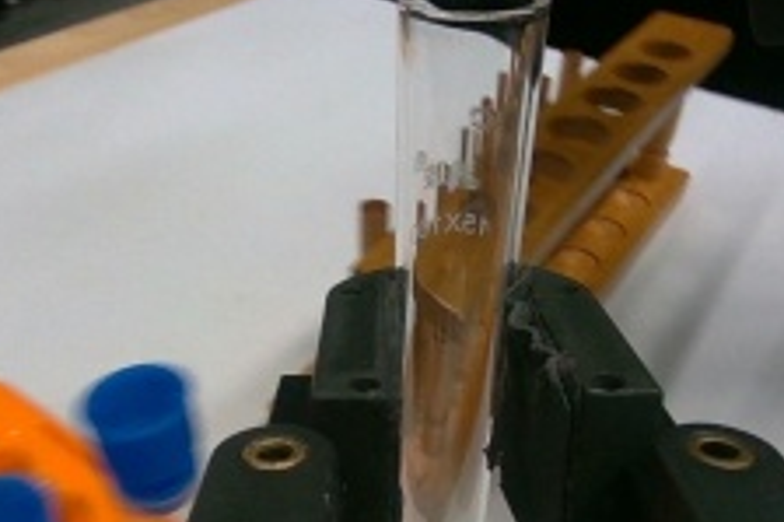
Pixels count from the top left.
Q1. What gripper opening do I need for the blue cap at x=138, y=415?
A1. ~1.3 centimetres

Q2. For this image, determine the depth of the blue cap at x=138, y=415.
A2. ~11.0 centimetres

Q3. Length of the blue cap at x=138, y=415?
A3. ~2.1 centimetres

